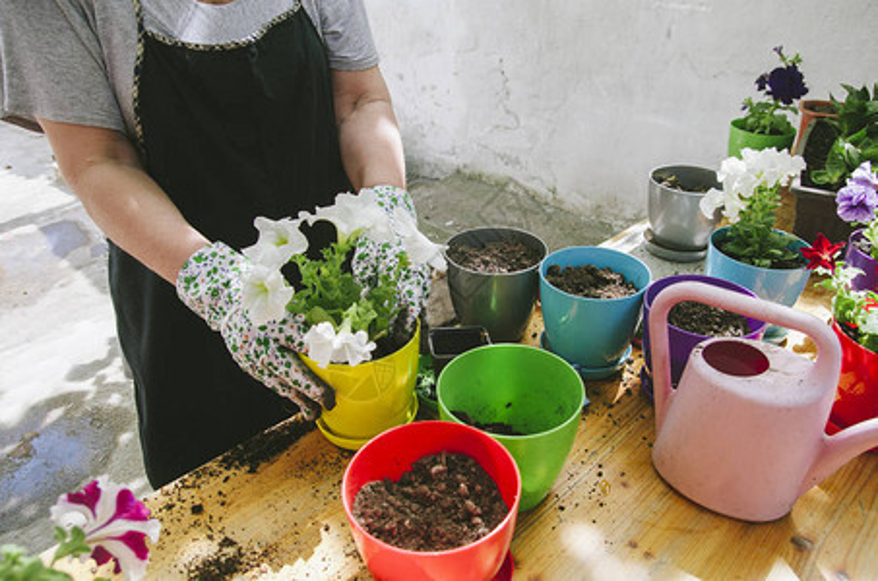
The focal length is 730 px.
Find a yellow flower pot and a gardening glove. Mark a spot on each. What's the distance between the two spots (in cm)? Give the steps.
Yellow flower pot: pixel (369, 396), depth: about 73.6 cm
Gardening glove: pixel (247, 337), depth: about 75.0 cm
Offset across the image: about 13.9 cm
Depth offset = 75.0 - 73.6 = 1.4 cm
Distance = sqrt(offset across the image^2 + depth offset^2) = sqrt(13.9^2 + 1.4^2) = 14.0 cm
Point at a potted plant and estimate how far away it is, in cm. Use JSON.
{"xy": [351, 306], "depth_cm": 70.0}
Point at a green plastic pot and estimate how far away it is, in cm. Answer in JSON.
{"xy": [518, 407], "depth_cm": 80.7}
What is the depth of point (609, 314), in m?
0.815
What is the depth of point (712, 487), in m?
0.707
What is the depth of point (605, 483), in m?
0.750
